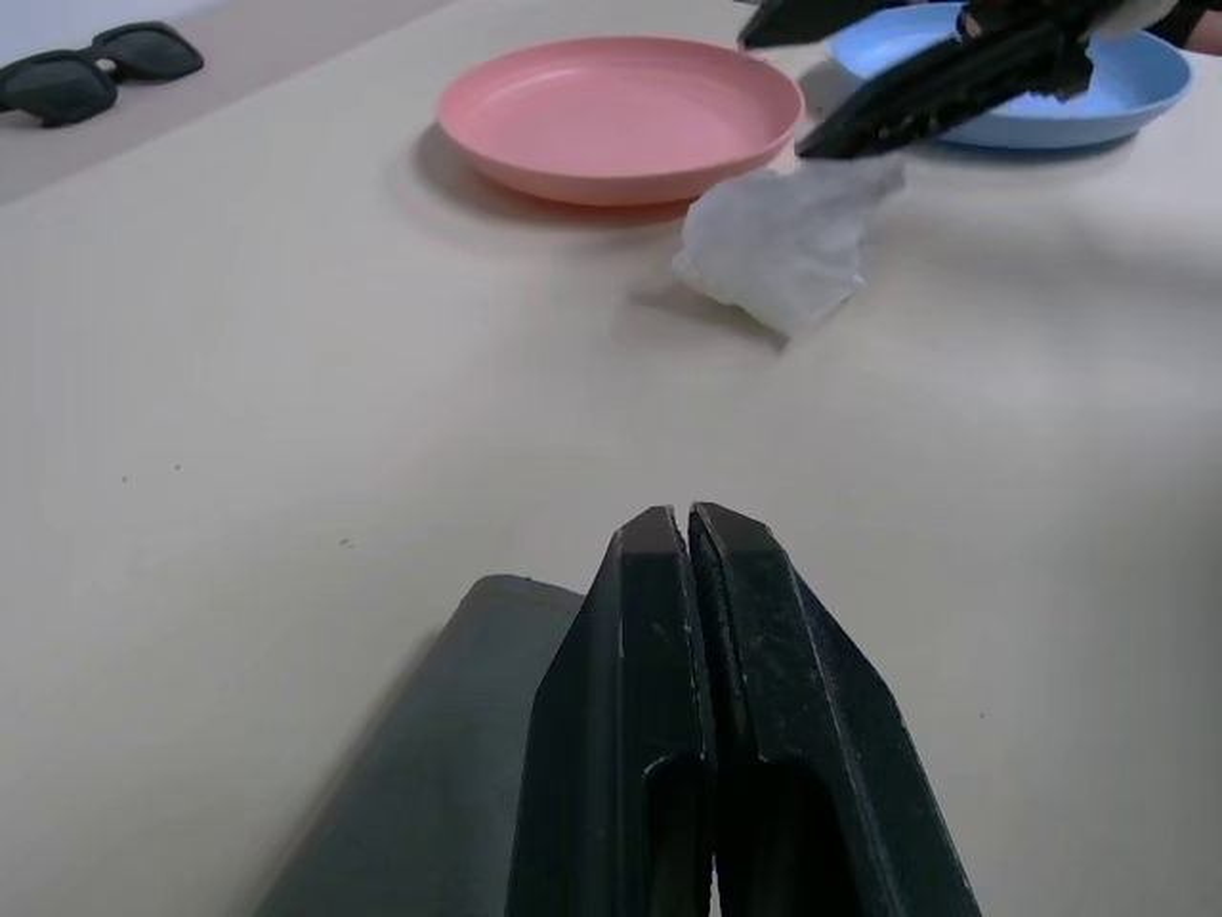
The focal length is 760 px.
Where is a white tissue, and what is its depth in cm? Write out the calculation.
Position in the image: (770, 239)
Edges: (709, 192), (859, 254)
Span in the image = √((859 - 709)² + (254 - 192)²) = 162 px
Actual span ≈ 6.0 cm
Distance = focal length × actual span / span in the image = 760 × 6.0 / 162 = 28.1 cm
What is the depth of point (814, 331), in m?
0.298
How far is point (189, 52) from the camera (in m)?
0.525
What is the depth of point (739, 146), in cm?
38.7
